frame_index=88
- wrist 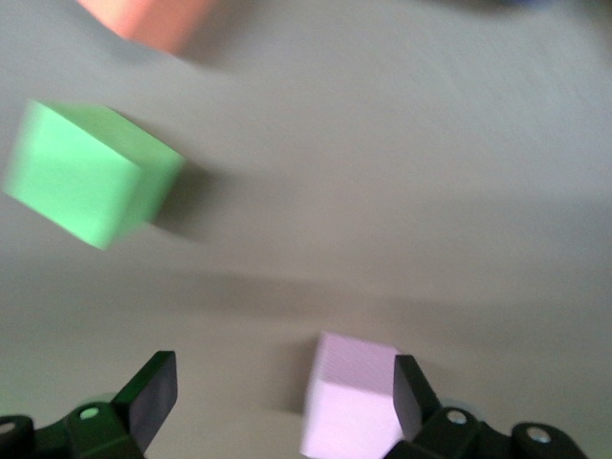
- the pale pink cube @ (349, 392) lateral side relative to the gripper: right
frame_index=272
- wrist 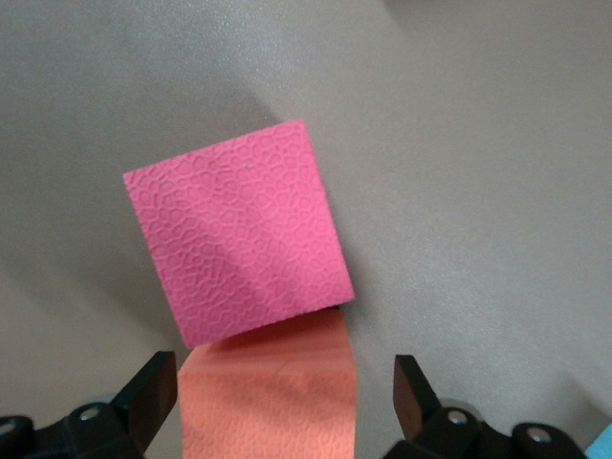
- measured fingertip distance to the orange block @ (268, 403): 44 mm
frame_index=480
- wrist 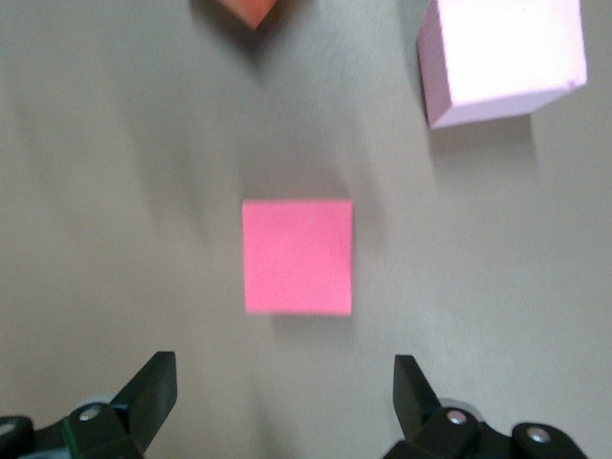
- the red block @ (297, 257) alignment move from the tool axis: right by 4 mm, up by 46 mm
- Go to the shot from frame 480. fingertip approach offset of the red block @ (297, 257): 39 mm
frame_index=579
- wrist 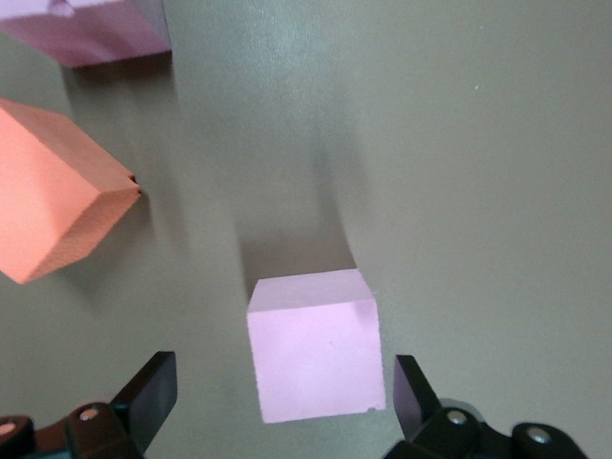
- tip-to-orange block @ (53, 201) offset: left by 103 mm, up by 76 mm, forward by 6 mm
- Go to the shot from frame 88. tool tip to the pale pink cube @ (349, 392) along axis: 74 mm
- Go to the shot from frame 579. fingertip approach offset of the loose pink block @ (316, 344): 16 mm
